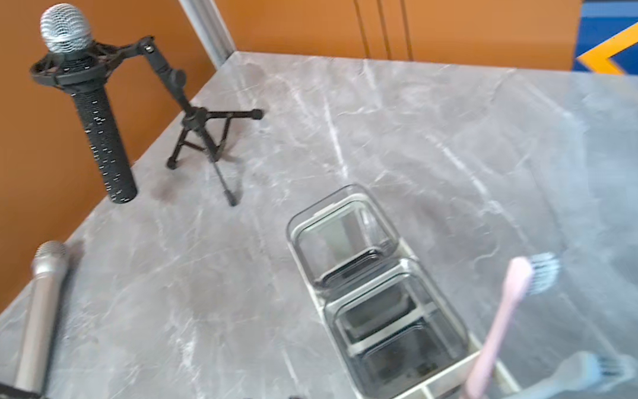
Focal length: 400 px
<question>Estimate the distance that separates the spot at pixel column 330, row 91 and the spot at pixel column 157, row 146. Give it in m.</question>
<answer>0.317 m</answer>
<question>Checking: how far is the spot at pixel column 136, row 20 from the spot at pixel column 161, row 349, in m?</question>
<answer>0.532 m</answer>
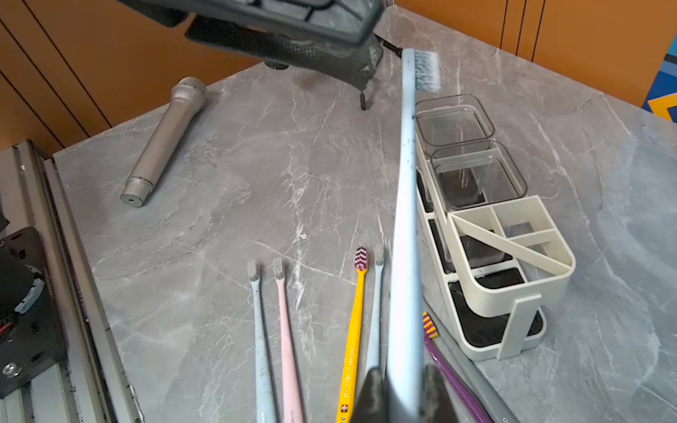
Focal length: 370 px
<question>Estimate the distance that separates the spot at pixel column 511, row 380 and the spot at pixel column 579, row 119. Give it in m.</question>
<answer>0.385 m</answer>
<question>Checking: how far is the spot at pixel column 257, row 132 from the spot at pixel column 577, row 360, in m?</question>
<answer>0.500 m</answer>
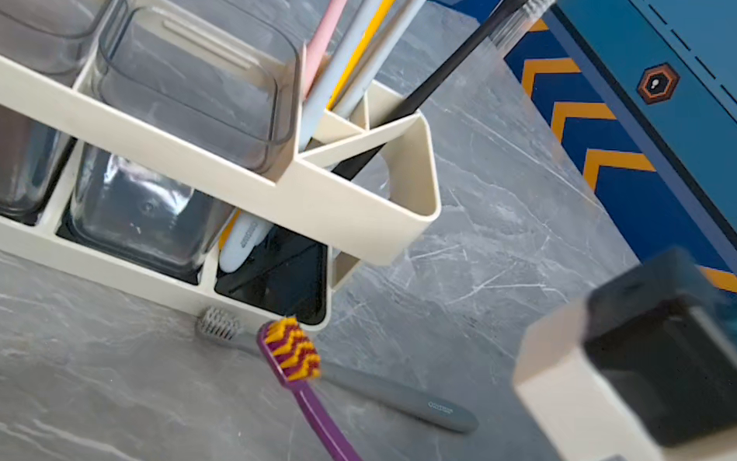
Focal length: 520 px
<question>Estimate the distance that separates the spot at pixel column 586, row 438 and the spot at pixel column 259, row 116. Give it in m.</question>
<answer>0.164 m</answer>
<question>Checking: how far is the spot at pixel column 698, row 135 from the spot at pixel column 731, row 120, in m?</question>
<answer>0.034 m</answer>
